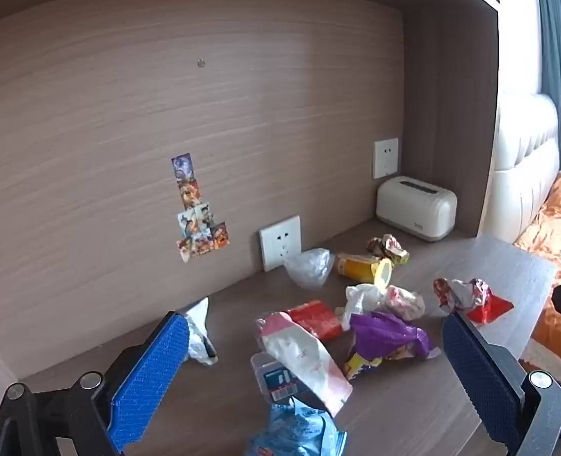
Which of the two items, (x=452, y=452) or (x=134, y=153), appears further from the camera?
(x=134, y=153)

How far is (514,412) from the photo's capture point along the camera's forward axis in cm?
5.1

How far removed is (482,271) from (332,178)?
1.132 ft

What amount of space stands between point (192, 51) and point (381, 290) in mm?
422

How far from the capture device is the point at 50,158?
0.990ft

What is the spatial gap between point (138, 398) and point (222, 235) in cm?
42.7

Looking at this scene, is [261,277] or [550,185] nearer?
[261,277]

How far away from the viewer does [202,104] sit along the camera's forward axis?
0.399m

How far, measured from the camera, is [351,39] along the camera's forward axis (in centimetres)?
49.6

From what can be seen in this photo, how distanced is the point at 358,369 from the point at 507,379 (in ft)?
0.950

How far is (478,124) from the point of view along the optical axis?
20.02 inches

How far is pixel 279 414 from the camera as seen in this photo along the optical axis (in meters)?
0.254

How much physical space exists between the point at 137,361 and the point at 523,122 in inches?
47.06

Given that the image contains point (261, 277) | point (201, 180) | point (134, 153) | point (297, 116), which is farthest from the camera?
point (261, 277)

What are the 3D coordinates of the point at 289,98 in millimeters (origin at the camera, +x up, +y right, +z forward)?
(210, 12, 474)

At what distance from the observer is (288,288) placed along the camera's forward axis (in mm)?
517

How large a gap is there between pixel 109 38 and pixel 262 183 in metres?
0.328

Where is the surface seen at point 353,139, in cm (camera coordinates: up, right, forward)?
(17.7, 14.1, 58.8)

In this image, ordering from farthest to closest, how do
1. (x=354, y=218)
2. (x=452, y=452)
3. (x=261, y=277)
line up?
(x=354, y=218) → (x=261, y=277) → (x=452, y=452)

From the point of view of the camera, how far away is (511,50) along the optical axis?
1.063 metres

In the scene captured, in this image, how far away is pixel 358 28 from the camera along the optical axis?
0.495 meters

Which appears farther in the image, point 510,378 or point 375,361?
point 375,361

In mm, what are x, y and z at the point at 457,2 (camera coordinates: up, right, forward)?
(419, 308, 387)
